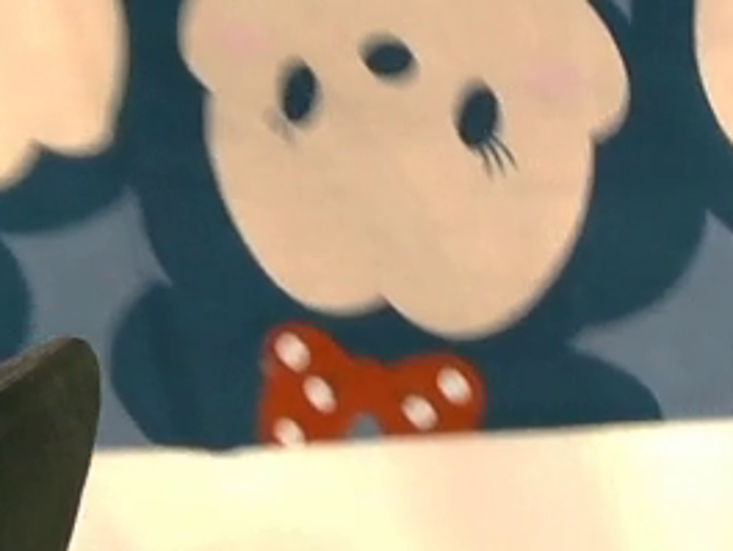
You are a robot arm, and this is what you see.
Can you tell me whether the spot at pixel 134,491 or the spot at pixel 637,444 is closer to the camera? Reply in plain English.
Of the spot at pixel 134,491 and the spot at pixel 637,444, the lower depth value goes to the spot at pixel 637,444.

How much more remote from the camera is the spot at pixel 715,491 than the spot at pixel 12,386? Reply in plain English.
The front-to-back separation from the spot at pixel 12,386 back to the spot at pixel 715,491 is 205 mm.

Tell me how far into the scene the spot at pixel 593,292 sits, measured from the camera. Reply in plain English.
From where the picture was taken, the spot at pixel 593,292 is about 320 mm away.

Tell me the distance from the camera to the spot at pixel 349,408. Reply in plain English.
From where the picture was taken, the spot at pixel 349,408 is about 362 mm away.

